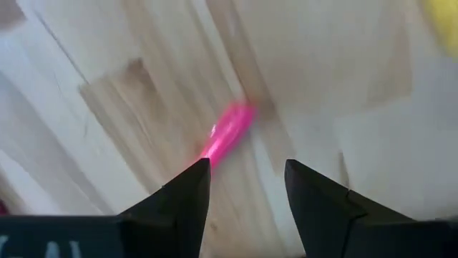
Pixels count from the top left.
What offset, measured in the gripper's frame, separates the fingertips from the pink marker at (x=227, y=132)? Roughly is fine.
Left 1 cm, up 1 cm, forward 3 cm.
